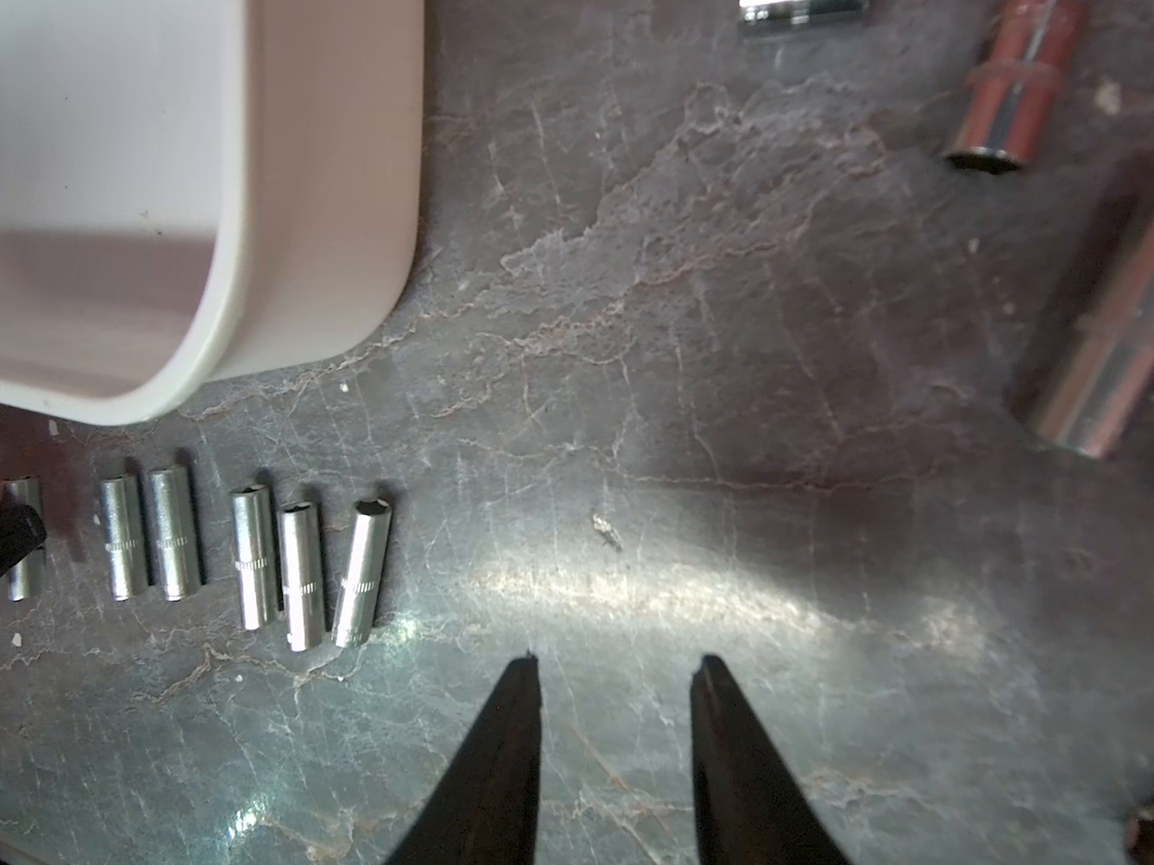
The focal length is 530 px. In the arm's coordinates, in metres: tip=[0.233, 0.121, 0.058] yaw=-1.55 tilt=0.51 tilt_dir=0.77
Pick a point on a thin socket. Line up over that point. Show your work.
Thin socket: pixel (374, 512)
Where the gripper would land: (678, 576)
Offset right in the image ≈ -0.096 m
Offset up in the image ≈ 0.008 m
Image right, in the arm's axes = (cos(yaw), sin(yaw)) = (cos(-1.55), sin(-1.55)) = (0.021, -1.000)
Image up, in the arm's axes = (-sin(yaw), cos(yaw)) = (1.000, 0.021)
Move = offset right * image right + offset up * image up = -0.096 * (0.021, -1.000) + 0.008 * (1.000, 0.021) = (0.006, 0.096) m
New position = tip + move = (0.233, 0.121) + (0.006, 0.096) = (0.239, 0.217) m
Length of the move = sqrt(0.006^2 + 0.096^2) = 0.096 m
Lined up to begin with (within 0.02 m)? 0.096 >= 0.02, so no
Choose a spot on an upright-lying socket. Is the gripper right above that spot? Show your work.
Upright-lying socket: pixel (300, 515)
Where the gripper would land: (678, 576)
Offset right in the image ≈ -0.127 m
Offset up in the image ≈ 0.004 m
Image right, in the arm's axes = (cos(yaw), sin(yaw)) = (cos(-1.55), sin(-1.55)) = (0.021, -1.000)
Image up, in the arm's axes = (-sin(yaw), cos(yaw)) = (1.000, 0.021)
Move = offset right * image right + offset up * image up = -0.127 * (0.021, -1.000) + 0.004 * (1.000, 0.021) = (0.001, 0.127) m
New position = tip + move = (0.233, 0.121) + (0.001, 0.127) = (0.234, 0.248) m
Length of the move = sqrt(0.001^2 + 0.127^2) = 0.127 m
Lined up (within 0.02 m)? 0.127 >= 0.02, so no
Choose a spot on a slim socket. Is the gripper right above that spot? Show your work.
Slim socket: pixel (117, 489)
Where the gripper would land: (678, 576)
Offset right in the image ≈ -0.224 m
Offset up in the image ≈ 0.003 m
Image right, in the arm's axes = (cos(yaw), sin(yaw)) = (cos(-1.55), sin(-1.55)) = (0.021, -1.000)
Image up, in the arm's axes = (-sin(yaw), cos(yaw)) = (1.000, 0.021)
Move = offset right * image right + offset up * image up = -0.224 * (0.021, -1.000) + 0.003 * (1.000, 0.021) = (-0.002, 0.224) m
New position = tip + move = (0.233, 0.121) + (-0.002, 0.224) = (0.231, 0.345) m
Length of the move = sqrt((-0.002)^2 + 0.224^2) = 0.224 m
Lined up (within 0.02 m)? 0.224 >= 0.02, so no
